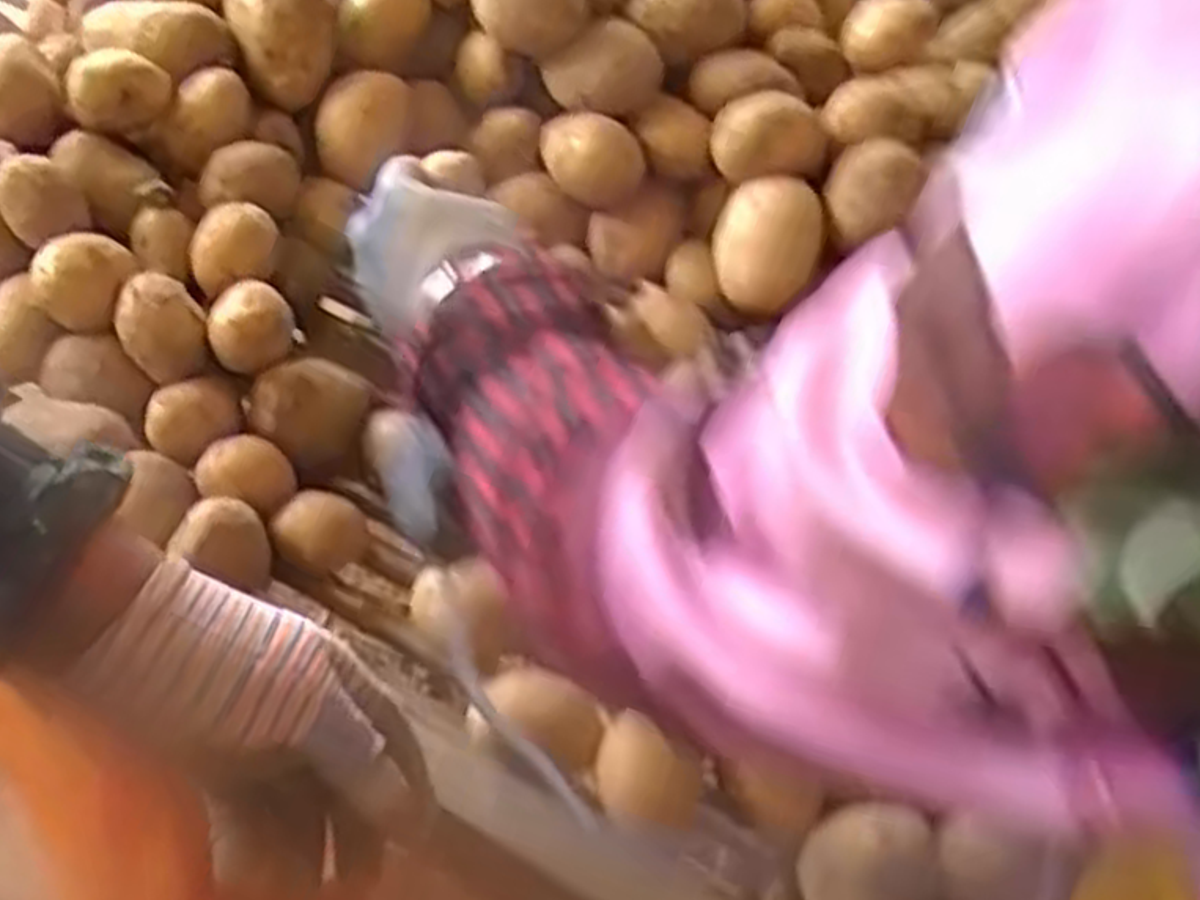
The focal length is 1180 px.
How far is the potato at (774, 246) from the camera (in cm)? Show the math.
Edge pixels: (767, 176), (767, 316)
Actual size ≈ 8.1 cm
Size in pixels = 316 - 176 = 140 px
Distance from the camera = focal length · actual size / size in pixels = 1180 · 8.1 / 140 = 68.3 cm
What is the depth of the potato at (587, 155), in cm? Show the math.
Edge pixels: (541, 161), (645, 161)
Actual size ≈ 6.4 cm
Size in pixels = 645 - 541 = 104 px
Distance from the camera = focal length · actual size / size in pixels = 1180 · 6.4 / 104 = 72.6 cm
